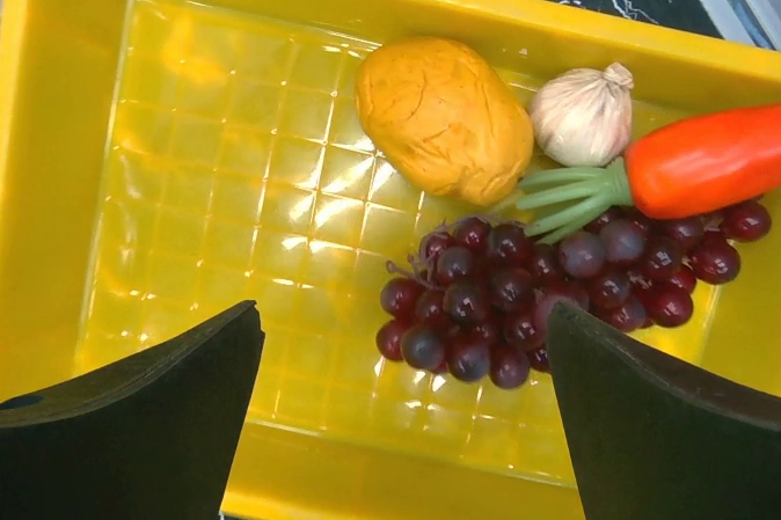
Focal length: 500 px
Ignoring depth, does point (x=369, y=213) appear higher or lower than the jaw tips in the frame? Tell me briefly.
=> Point (x=369, y=213) is higher in the frame.
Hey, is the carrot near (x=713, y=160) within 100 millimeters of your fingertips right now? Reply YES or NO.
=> NO.
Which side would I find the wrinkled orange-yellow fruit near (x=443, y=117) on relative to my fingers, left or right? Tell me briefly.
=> Right.
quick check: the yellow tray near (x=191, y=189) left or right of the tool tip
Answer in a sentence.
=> The answer is left.
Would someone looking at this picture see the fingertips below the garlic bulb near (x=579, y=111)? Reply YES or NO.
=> YES.
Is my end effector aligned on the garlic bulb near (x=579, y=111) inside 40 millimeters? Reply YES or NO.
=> NO.
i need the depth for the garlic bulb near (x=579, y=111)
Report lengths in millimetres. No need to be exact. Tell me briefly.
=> Maybe 224 millimeters.
